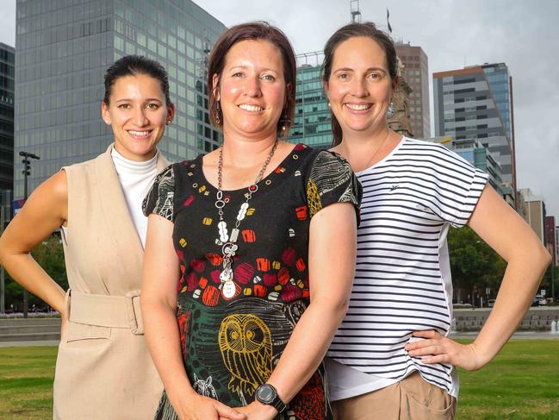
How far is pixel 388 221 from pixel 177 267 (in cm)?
86

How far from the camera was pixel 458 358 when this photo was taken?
277 cm

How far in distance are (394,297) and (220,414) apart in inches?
34.3

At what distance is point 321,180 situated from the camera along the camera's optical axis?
2.30 meters

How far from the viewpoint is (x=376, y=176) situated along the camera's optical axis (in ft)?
9.39

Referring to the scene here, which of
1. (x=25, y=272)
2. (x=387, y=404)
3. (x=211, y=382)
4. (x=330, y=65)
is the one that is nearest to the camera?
(x=211, y=382)

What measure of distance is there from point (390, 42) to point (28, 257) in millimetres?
2278

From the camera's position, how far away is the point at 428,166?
2.83 metres

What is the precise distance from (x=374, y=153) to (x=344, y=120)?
0.71ft

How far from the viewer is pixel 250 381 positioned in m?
2.23

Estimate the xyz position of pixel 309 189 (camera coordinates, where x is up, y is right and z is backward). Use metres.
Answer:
(0.07, 0.10, -2.31)

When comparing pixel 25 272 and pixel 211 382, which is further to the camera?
pixel 25 272

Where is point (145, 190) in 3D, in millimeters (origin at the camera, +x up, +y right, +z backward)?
(102, -690, -3510)

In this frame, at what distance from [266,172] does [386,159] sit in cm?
73

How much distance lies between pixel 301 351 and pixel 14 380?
10.8 metres

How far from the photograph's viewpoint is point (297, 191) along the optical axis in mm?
2316

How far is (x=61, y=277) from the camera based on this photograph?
4909 cm

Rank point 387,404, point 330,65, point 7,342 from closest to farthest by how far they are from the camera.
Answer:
point 387,404, point 330,65, point 7,342

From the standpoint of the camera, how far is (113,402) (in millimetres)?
3109

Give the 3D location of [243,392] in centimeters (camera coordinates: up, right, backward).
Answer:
(-60, -12, -222)

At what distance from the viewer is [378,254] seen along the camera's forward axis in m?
2.69

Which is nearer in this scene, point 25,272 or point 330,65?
point 330,65

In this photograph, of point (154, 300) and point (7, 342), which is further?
point (7, 342)
